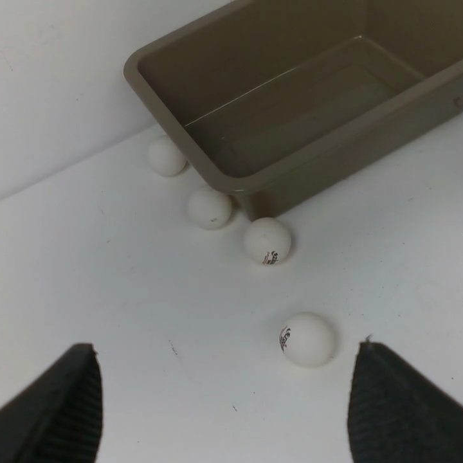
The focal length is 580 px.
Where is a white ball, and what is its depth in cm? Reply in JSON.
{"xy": [307, 333], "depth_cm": 42.1}
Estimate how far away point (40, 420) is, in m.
0.086
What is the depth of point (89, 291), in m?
0.527
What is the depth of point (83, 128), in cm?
62.2
